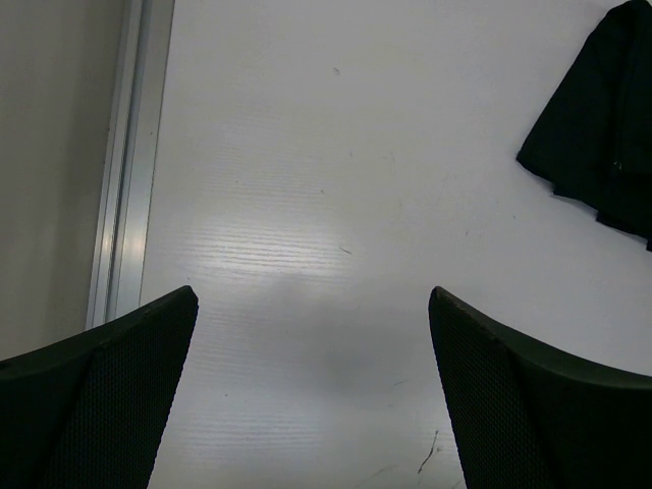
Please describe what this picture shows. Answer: Two dark, textured gripper fingers extend over a scuffed white surface, with a piece of dark folded fabric at the upper right and a metallic strip along the left.
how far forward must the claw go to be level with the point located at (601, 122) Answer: That'd be 259 mm.
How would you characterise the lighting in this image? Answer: Rather dim, with a soft central reflection.
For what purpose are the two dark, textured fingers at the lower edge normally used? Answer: They are normally used to grasp and hold objects.
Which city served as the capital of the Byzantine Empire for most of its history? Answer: Constantinople
